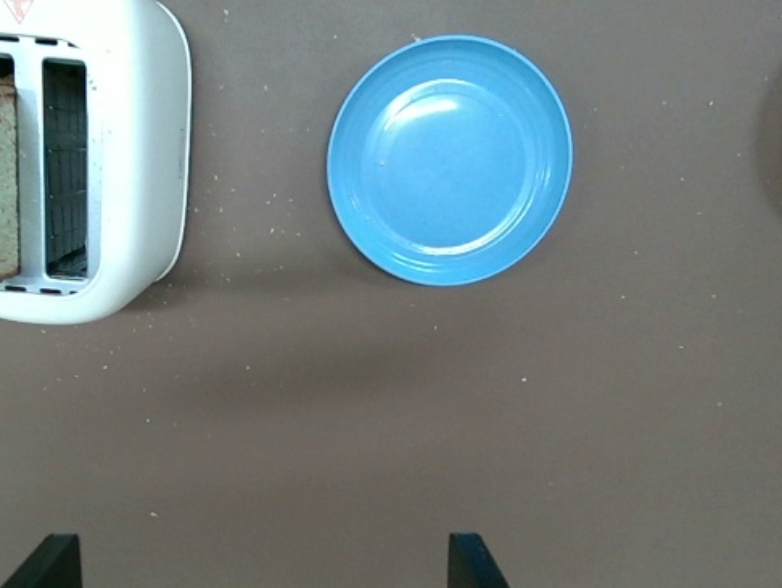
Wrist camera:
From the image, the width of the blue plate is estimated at 197 millimetres.
